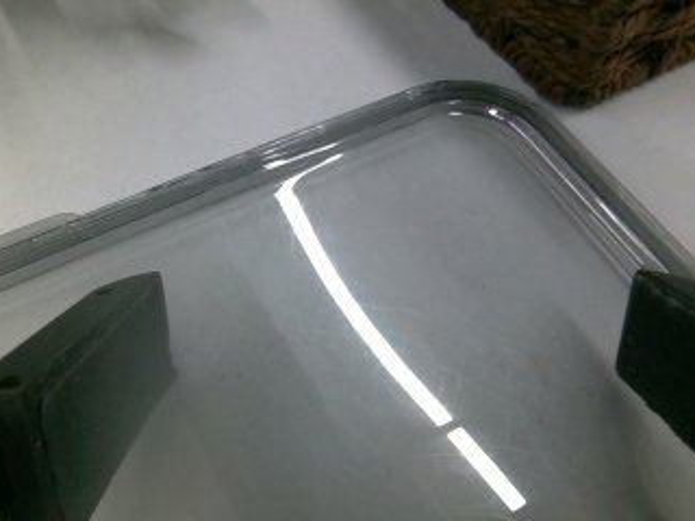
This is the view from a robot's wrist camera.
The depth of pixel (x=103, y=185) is 13 centimetres.
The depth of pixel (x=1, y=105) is 14 centimetres.
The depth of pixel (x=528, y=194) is 12 centimetres.
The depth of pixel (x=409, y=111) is 14 centimetres.
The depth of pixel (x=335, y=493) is 9 centimetres.
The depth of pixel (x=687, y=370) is 7 centimetres.
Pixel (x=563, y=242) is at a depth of 12 centimetres.
